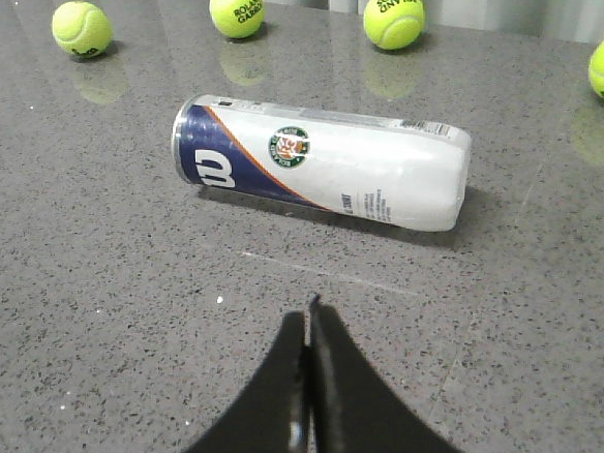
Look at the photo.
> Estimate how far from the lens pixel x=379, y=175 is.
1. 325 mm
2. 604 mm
1.
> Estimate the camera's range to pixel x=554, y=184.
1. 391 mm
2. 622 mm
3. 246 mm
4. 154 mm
1.
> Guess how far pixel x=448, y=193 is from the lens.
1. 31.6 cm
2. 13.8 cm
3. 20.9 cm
1.
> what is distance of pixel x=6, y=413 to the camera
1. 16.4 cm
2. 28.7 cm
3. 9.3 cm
2.
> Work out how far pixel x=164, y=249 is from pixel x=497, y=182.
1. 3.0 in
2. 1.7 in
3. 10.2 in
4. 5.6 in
3.
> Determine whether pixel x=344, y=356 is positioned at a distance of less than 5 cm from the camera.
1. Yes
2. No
2.
